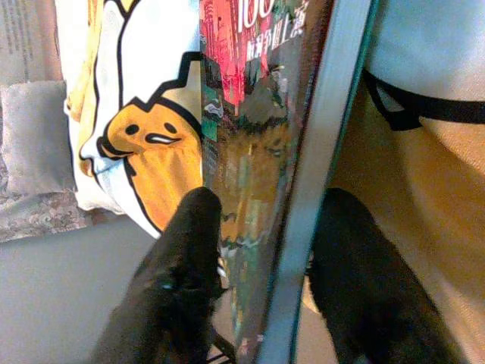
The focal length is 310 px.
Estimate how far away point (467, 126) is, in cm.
7.4
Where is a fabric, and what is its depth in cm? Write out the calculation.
Pixel: (35, 151)
Endpoints: (30, 83), (40, 193)
Apparent size = sqrt((40 - 30)**2 + (193 - 83)**2) = 110 px
True size ~ 34.6 cm
Depth = focal length * true size / apparent size = 310 * 34.6 / 110 = 97.5 cm
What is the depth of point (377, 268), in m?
0.064
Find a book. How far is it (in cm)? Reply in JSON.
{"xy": [282, 60], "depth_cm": 8.2}
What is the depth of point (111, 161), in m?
0.272
